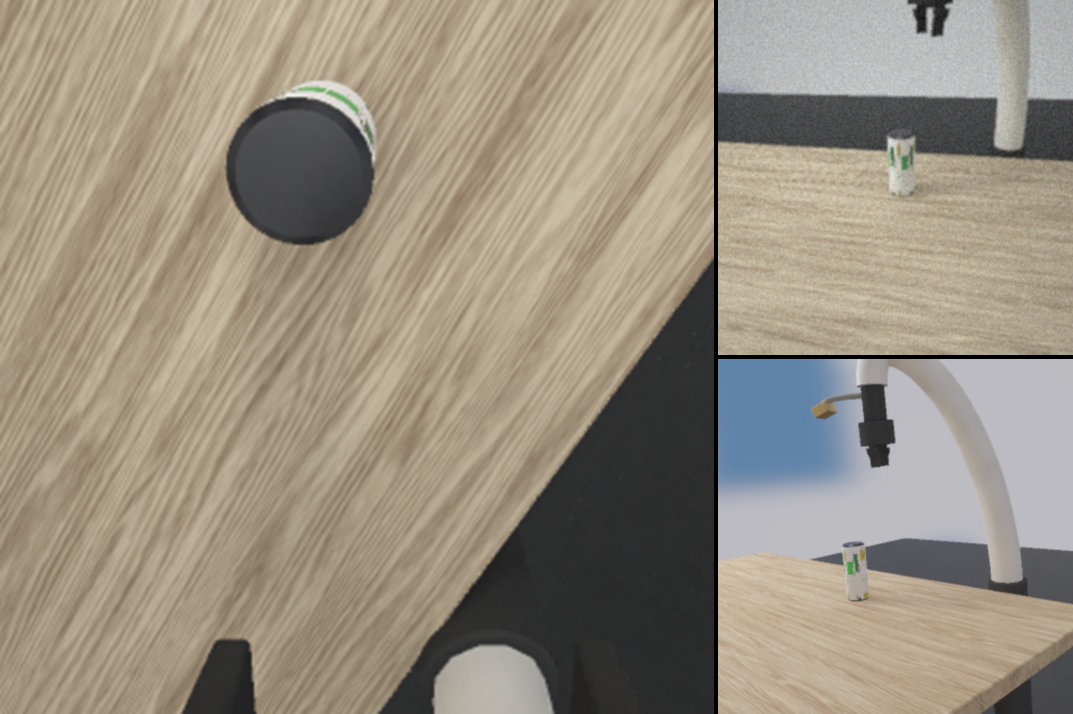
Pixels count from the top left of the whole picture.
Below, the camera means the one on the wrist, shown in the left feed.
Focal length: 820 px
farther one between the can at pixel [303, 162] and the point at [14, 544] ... point at [14, 544]
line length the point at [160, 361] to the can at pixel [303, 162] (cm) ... 20.8
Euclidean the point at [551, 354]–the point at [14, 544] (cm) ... 33.6
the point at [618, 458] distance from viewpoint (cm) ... 141.1
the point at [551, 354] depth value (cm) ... 45.6
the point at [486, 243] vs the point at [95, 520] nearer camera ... point at [486, 243]
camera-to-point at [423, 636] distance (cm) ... 52.8
